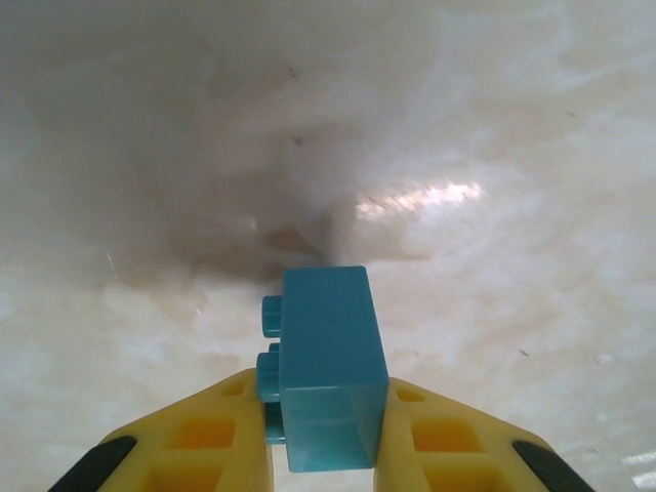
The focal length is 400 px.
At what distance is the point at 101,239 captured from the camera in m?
0.091

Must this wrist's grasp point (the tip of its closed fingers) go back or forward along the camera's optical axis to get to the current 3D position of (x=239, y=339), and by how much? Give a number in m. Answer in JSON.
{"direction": "forward", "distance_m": 0.024}

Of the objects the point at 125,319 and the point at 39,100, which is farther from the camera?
the point at 125,319

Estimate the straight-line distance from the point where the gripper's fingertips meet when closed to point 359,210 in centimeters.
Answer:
4.5

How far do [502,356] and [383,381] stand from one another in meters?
0.094

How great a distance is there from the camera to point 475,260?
0.114 m

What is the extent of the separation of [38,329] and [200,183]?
6.2 cm

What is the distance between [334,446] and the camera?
0.260ft

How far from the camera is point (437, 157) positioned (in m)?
0.092

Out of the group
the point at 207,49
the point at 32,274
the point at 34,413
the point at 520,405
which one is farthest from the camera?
the point at 520,405

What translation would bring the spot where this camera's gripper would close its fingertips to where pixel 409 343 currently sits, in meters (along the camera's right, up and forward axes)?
(0.028, 0.003, 0.039)

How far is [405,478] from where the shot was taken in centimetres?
5.5

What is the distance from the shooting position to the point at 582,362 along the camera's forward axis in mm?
158

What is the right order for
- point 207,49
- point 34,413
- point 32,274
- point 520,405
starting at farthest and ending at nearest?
1. point 520,405
2. point 34,413
3. point 32,274
4. point 207,49

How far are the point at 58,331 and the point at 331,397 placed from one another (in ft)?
0.259

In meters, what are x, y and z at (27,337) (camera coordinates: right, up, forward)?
(-0.077, -0.023, 0.105)

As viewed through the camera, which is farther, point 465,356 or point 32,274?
point 465,356

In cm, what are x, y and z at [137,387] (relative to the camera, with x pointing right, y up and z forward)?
(-5.7, -4.3, 12.4)

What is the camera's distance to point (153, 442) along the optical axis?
6.2cm

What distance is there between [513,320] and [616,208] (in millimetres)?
46

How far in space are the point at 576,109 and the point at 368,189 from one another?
0.165 feet

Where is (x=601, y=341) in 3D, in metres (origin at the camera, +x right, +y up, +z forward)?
(0.106, -0.035, 0.151)

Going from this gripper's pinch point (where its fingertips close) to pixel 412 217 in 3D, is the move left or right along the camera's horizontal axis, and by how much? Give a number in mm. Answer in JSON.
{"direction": "right", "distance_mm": 22}

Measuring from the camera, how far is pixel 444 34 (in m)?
0.076

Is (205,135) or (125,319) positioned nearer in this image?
(205,135)

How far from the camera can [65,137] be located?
7.7cm

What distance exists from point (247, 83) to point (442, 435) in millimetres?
74
